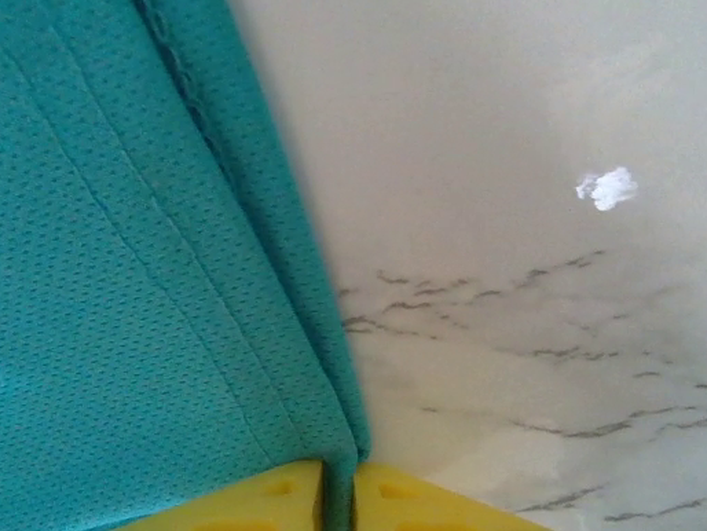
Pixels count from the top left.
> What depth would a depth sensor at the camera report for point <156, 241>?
around 2.8 inches
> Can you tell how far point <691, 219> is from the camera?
around 2.7 inches
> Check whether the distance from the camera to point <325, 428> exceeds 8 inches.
no
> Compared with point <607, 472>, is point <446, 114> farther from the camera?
no
